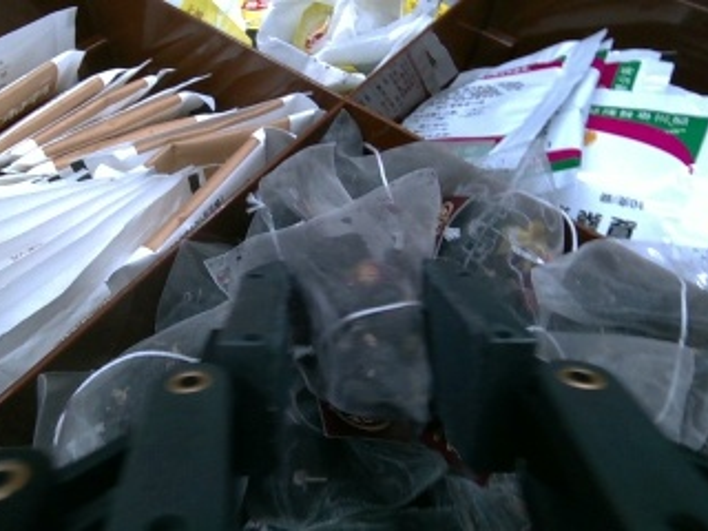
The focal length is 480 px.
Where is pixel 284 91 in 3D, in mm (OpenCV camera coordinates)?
(-22, -55, 152)

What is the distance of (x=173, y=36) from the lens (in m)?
0.164

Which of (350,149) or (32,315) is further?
(350,149)

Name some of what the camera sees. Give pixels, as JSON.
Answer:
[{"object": "translucent mesh tea bag", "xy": [359, 275]}]

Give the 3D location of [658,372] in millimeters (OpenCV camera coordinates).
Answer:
(60, 21, 101)

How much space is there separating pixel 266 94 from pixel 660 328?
127 millimetres

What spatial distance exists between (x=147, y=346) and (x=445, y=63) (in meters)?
0.169

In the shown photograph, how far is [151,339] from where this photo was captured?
110mm

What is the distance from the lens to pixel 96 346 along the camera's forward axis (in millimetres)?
100

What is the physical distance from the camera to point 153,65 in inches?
6.81

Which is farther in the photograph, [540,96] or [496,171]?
[540,96]

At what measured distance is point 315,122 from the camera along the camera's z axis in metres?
0.137

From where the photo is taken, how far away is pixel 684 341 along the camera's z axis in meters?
0.112

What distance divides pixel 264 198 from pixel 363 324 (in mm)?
48

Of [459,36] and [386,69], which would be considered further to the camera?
[459,36]

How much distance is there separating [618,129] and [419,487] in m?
0.132

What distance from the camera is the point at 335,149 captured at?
126mm

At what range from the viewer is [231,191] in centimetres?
12.3
